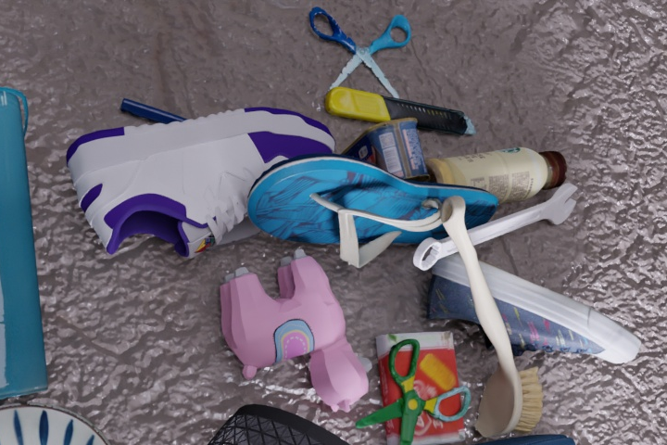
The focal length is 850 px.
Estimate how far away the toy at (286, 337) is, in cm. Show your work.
Edges: (280, 261), (351, 407)
True span parallel to the image plane: about 15.1 cm
Apparent span = sqrt((351 - 280)^2 + (407 - 261)^2) = 162 px
Depth = focal length * true span / apparent span = 850 * 15.1 / 162 = 79.2 cm
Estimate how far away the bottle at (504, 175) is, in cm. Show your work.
Edges: (434, 181), (566, 164)
True span parallel to the image plane: about 14.0 cm
Apparent span = sqrt((566 - 434)^2 + (181 - 164)^2) = 133 px
Depth = focal length * true span / apparent span = 850 * 14.0 / 133 = 89.5 cm
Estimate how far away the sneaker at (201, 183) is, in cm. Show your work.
Edges: (73, 186), (334, 145)
True span parallel to the image plane: about 23.6 cm
Apparent span = sqrt((334 - 73)^2 + (186 - 145)^2) = 264 px
Depth = focal length * true span / apparent span = 850 * 23.6 / 264 = 76.0 cm
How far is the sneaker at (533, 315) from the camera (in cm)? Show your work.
Edges: (430, 281), (639, 351)
True span parallel to the image plane: about 22.7 cm
Apparent span = sqrt((639 - 430)^2 + (351 - 281)^2) = 220 px
Depth = focal length * true span / apparent span = 850 * 22.7 / 220 = 87.7 cm
